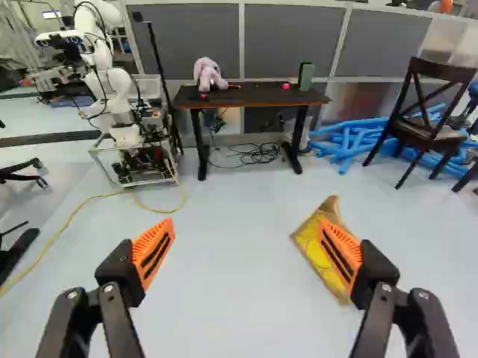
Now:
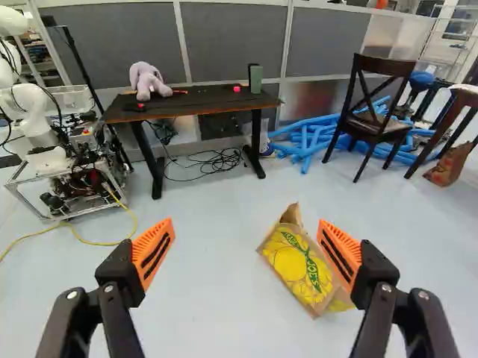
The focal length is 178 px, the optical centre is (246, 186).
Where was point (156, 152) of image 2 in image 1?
[204, 140]
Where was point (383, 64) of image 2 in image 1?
[441, 69]
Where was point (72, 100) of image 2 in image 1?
[145, 87]
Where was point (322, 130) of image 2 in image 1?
[366, 133]
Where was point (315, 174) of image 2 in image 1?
[354, 176]
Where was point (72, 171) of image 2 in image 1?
[142, 146]
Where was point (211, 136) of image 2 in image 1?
[254, 130]
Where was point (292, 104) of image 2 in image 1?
[337, 104]
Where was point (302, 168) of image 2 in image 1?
[340, 169]
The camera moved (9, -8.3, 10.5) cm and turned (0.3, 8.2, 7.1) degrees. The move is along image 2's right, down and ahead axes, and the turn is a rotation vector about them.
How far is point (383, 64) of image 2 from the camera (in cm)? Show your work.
Same point in image 1: (441, 69)
Lens distortion: too large to triangulate
Depth ≈ 100.2 cm
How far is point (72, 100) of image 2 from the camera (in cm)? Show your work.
Same point in image 1: (145, 87)
Lens distortion: too large to triangulate
Depth ≈ 104.3 cm
